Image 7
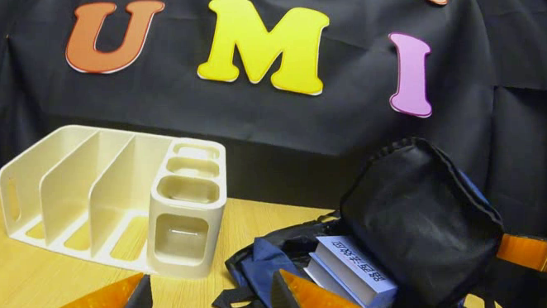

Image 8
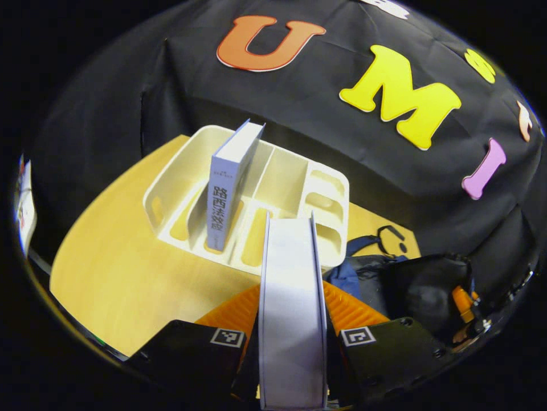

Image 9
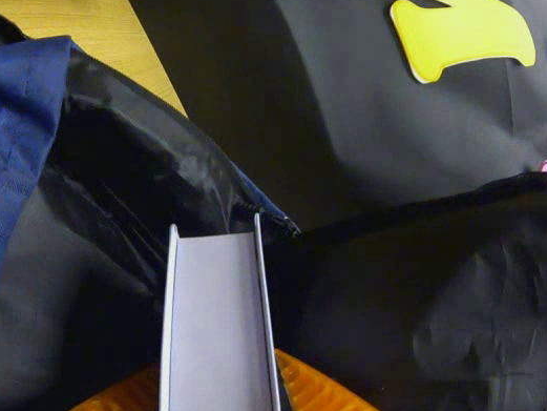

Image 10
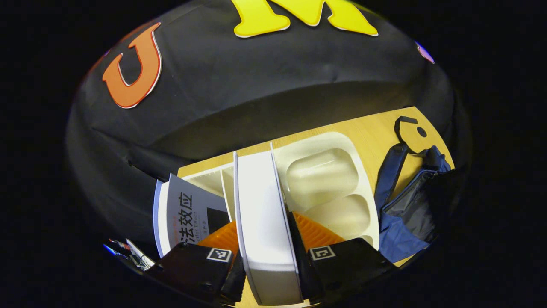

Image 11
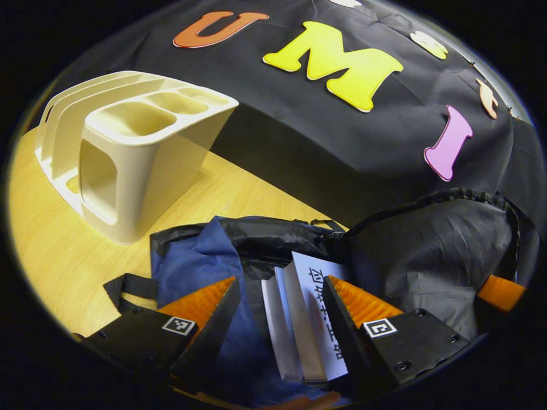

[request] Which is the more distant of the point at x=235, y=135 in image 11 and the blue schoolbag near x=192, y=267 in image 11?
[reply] point at x=235, y=135 in image 11
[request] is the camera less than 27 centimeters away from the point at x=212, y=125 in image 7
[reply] No.
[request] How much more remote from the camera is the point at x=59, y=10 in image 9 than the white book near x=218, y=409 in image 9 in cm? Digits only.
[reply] 9.9
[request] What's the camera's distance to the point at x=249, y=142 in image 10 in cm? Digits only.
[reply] 41.8
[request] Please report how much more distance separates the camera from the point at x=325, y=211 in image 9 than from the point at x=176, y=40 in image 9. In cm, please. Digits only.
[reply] 14.3
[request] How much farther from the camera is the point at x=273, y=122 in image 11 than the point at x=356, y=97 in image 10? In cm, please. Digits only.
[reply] 11.7
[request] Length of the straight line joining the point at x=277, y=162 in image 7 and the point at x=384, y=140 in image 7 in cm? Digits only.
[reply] 32.4
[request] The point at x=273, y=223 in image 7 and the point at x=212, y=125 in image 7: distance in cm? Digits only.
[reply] 32.2
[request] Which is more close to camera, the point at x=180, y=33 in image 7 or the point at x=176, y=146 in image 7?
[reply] point at x=176, y=146 in image 7
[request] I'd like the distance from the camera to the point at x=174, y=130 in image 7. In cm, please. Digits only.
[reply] 65.2
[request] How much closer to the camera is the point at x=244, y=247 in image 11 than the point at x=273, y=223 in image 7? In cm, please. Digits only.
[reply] 38.8
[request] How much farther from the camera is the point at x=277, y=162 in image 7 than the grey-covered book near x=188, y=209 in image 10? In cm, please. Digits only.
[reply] 58.2
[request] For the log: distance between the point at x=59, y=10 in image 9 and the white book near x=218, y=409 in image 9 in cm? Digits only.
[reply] 32.0
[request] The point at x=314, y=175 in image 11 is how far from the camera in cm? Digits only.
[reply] 48.1
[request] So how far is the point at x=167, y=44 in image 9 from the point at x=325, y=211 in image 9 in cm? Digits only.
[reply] 36.9
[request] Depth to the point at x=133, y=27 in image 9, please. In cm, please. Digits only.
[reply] 33.5
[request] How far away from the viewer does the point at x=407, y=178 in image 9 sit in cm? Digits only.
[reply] 48.3
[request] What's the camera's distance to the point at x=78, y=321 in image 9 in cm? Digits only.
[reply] 12.3
